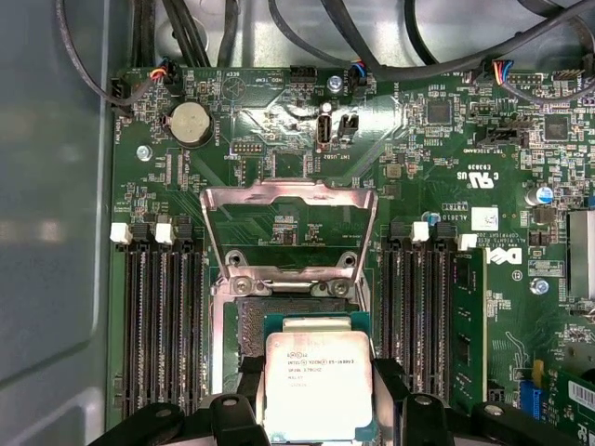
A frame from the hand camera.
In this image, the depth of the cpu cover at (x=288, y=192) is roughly 5in.
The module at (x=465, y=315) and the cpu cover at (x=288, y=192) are 4in apart.
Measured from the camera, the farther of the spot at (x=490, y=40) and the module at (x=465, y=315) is the spot at (x=490, y=40).
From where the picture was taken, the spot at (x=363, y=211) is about 7in away.
